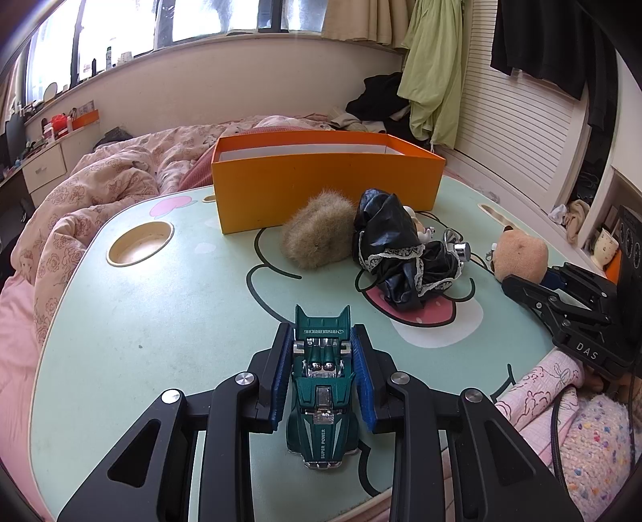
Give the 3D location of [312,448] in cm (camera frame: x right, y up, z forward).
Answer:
(-0.3, -6.8, 7.6)

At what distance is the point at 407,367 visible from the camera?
117mm

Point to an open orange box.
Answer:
(321,188)

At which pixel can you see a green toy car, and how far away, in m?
[323,386], 0.090 m

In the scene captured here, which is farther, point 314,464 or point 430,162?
point 430,162

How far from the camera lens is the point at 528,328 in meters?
0.134

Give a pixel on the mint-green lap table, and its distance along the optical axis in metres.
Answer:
(160, 321), 0.129 metres

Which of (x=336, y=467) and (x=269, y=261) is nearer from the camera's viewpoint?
(x=336, y=467)

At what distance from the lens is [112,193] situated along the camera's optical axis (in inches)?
13.59

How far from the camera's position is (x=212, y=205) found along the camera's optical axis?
9.73 inches

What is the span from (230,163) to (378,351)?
160 millimetres

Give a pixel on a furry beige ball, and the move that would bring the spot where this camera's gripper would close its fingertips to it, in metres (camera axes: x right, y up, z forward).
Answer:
(317, 235), offset (-0.001, 0.057, 0.024)

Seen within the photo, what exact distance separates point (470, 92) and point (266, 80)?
0.967 meters

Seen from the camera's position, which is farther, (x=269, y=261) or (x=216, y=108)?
(x=216, y=108)

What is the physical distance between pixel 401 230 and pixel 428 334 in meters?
0.063

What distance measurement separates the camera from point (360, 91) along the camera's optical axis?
109.0 cm

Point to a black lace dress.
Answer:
[397, 249]

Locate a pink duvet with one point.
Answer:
(80, 200)

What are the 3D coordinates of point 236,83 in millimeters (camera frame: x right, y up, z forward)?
(-415, 936, 926)

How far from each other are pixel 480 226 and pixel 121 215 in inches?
17.62

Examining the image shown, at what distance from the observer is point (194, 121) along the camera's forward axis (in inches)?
38.63

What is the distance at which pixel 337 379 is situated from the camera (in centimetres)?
9.1

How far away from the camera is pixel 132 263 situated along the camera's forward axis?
167mm
